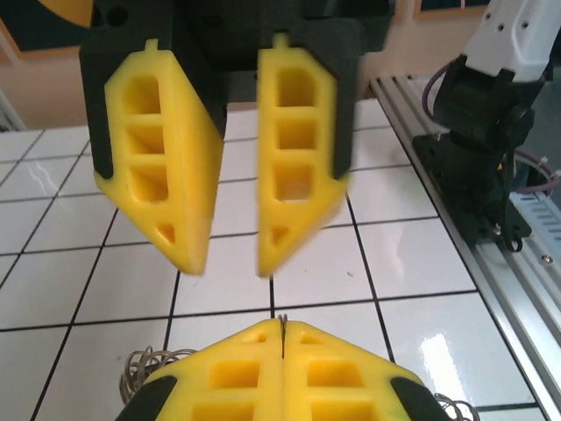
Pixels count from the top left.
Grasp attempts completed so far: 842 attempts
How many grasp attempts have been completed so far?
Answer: So far, 842 grasp attempts have been completed.
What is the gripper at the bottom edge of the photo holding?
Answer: Nothing clearly visible
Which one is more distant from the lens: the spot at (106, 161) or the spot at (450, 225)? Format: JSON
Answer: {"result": "spot at (450, 225)"}
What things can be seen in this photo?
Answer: There are yellow gripper fingers, a white tiled surface with dark lines, some tangled thin wire or cord, a metal rail, and part of a white and black robot arm.
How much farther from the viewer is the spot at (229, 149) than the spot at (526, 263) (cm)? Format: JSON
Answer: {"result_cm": 18.3}
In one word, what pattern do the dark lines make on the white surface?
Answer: Grid
